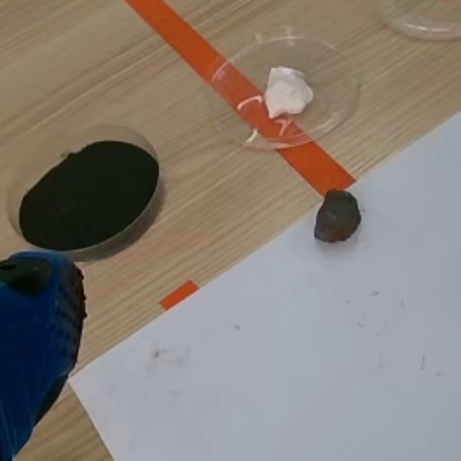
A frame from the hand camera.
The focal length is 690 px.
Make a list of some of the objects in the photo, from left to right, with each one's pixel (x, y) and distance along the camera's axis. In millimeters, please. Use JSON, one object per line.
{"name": "black powder", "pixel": [89, 198], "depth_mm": 386}
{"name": "clear petri dish", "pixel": [91, 196], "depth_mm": 386}
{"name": "white rock", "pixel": [287, 91], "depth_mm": 389}
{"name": "clear petri dish", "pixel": [327, 68], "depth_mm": 414}
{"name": "dark rock", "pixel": [339, 215], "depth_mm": 334}

